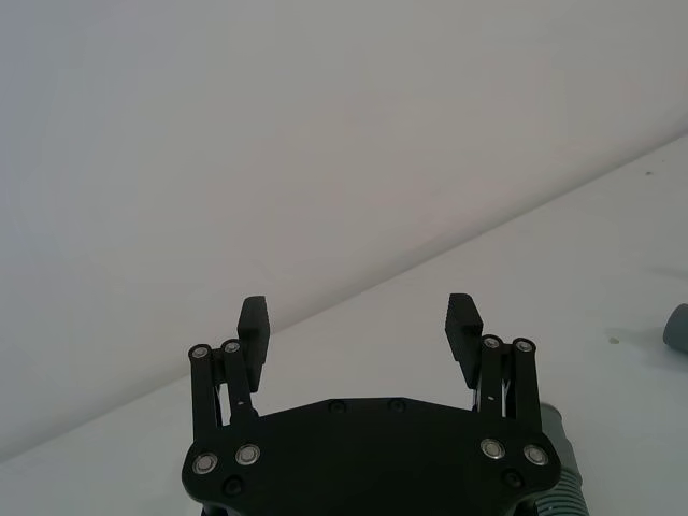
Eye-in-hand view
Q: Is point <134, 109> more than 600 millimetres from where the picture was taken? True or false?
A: false
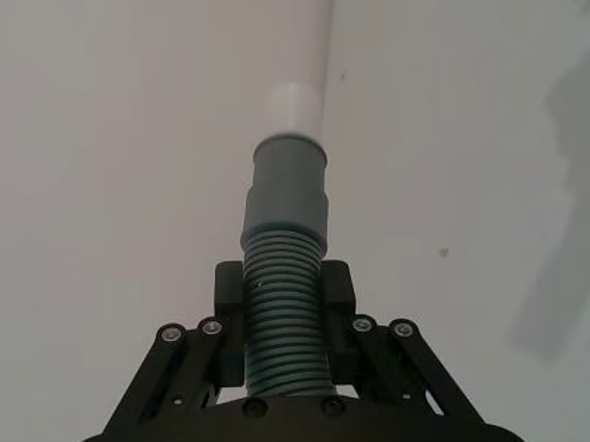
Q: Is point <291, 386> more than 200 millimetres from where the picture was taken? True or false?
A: false
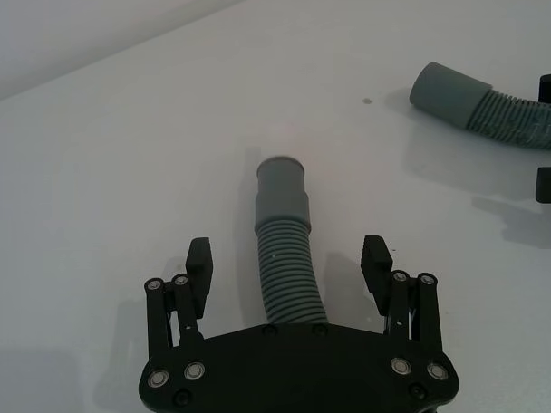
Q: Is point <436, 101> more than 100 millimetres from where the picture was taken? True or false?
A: true
